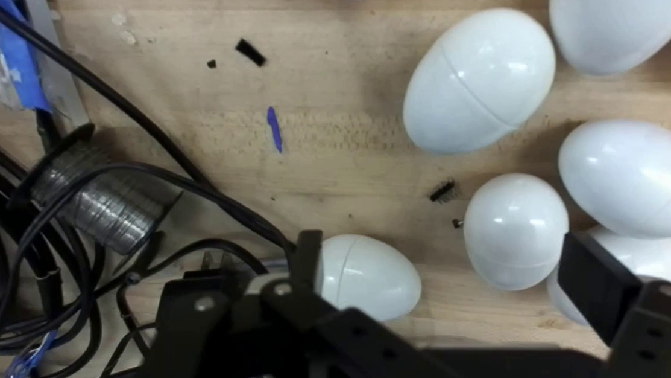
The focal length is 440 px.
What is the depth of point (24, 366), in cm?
29.7
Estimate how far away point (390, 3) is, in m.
0.179
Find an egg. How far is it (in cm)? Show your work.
Position in the image: (481, 80)
Edge pixels: (436, 42), (519, 126)
Size in the image = sqrt((519 - 436)^2 + (126 - 42)^2) = 118 px
True size ≈ 4.3 cm
Depth = focal length * true size / size in the image = 440 * 4.3 / 118 = 16.0 cm
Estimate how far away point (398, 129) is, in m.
0.210
